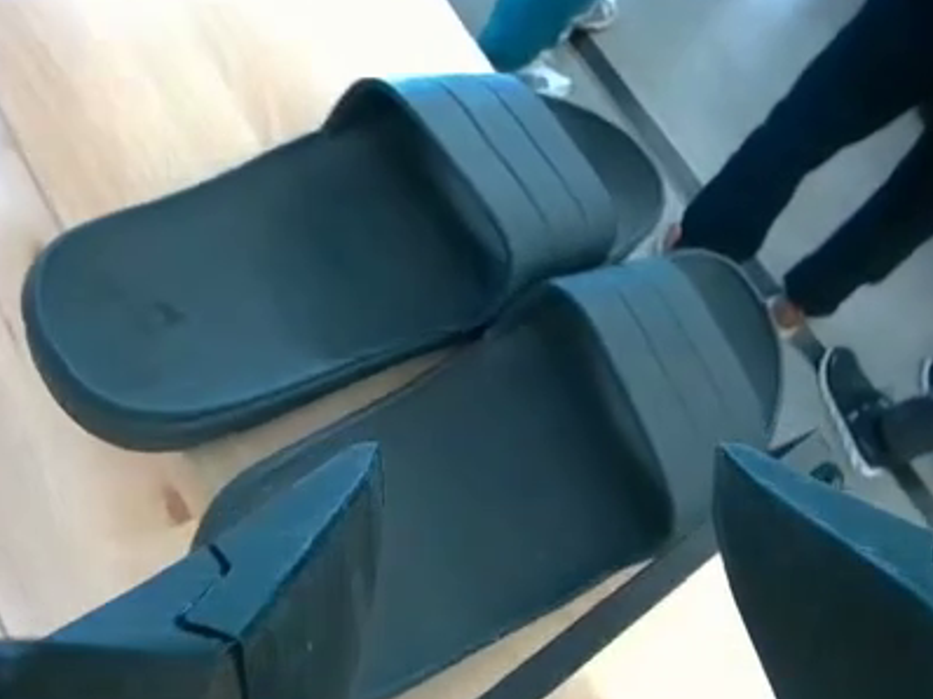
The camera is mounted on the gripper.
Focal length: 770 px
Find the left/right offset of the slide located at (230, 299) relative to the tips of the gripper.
9.3 centimetres to the left
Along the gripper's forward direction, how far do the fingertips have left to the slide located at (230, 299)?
About 12.9 centimetres
